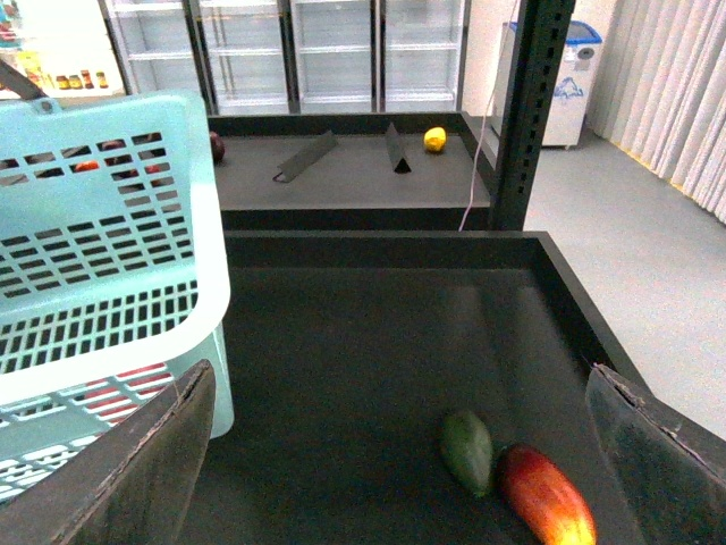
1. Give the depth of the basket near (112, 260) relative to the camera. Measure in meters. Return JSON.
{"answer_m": 0.474}
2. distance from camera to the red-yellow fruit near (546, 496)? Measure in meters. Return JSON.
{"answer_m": 0.430}
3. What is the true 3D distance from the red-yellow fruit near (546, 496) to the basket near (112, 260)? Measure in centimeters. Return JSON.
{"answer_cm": 49.8}
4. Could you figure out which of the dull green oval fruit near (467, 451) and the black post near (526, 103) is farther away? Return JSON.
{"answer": "black post"}
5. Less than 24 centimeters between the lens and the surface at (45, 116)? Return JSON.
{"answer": false}
